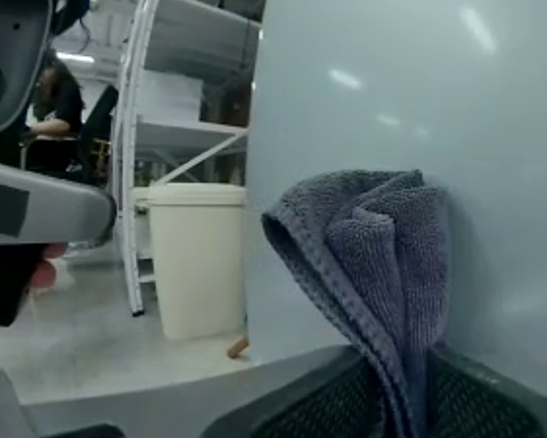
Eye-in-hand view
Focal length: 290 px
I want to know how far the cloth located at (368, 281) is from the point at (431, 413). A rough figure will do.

6 cm

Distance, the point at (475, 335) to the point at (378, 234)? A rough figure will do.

6 cm

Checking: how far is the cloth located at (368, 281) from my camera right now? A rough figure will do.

10 cm

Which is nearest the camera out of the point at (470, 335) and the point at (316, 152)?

the point at (470, 335)

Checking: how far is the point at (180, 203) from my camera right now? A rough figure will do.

76 cm

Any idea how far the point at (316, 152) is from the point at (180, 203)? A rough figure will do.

64 cm

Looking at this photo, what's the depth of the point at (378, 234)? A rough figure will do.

9 cm

